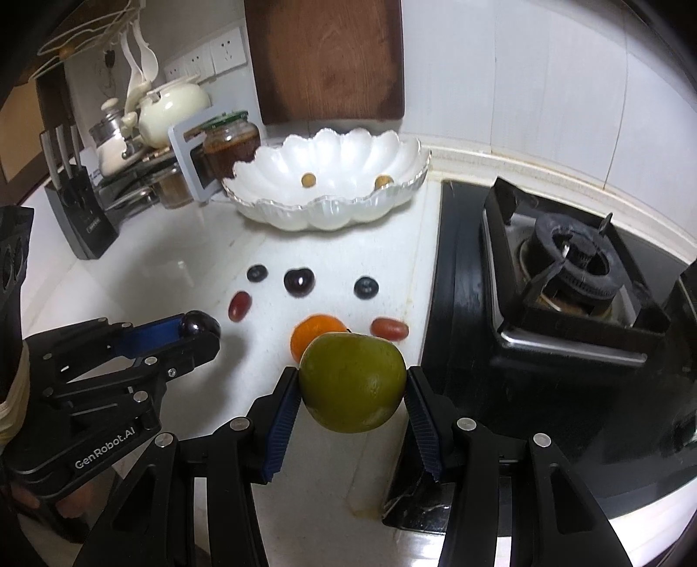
As the crow flies, the spot at pixel (198, 318) to the gas stove at pixel (571, 279) is 11.4 inches.
Between the gas stove at pixel (571, 279) and the spot at pixel (460, 196), the one that lies farther from the camera is the spot at pixel (460, 196).
Between the spot at pixel (367, 529) and the spot at pixel (400, 289), the one that lies farther from the camera is the spot at pixel (400, 289).
